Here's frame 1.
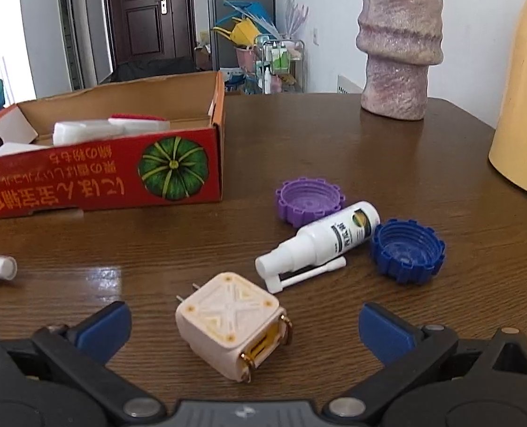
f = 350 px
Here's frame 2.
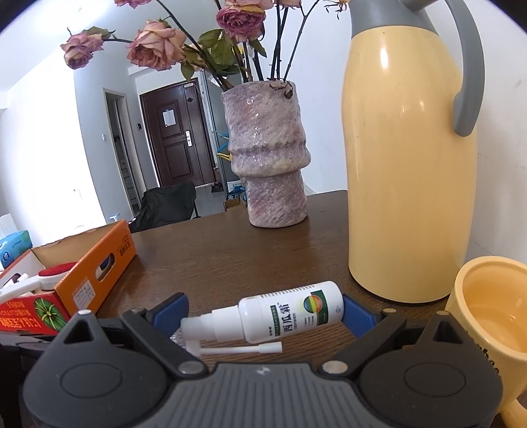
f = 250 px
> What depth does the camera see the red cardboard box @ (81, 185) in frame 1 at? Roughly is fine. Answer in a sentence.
Looking through the camera, the red cardboard box @ (81, 185) in frame 1 is about 273 mm away.
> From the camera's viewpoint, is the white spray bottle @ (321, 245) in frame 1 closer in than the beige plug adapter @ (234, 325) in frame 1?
No
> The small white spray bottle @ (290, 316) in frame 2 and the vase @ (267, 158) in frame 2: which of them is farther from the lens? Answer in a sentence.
Between the small white spray bottle @ (290, 316) in frame 2 and the vase @ (267, 158) in frame 2, the one lying at greater depth is the vase.
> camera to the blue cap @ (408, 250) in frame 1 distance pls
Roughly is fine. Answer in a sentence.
The depth of the blue cap @ (408, 250) in frame 1 is 234 mm.
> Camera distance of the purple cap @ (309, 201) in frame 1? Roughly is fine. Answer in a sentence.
The distance between the lens and the purple cap @ (309, 201) in frame 1 is 274 mm.
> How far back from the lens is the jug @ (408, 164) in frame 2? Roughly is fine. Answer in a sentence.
The picture puts the jug @ (408, 164) in frame 2 at a depth of 158 mm.
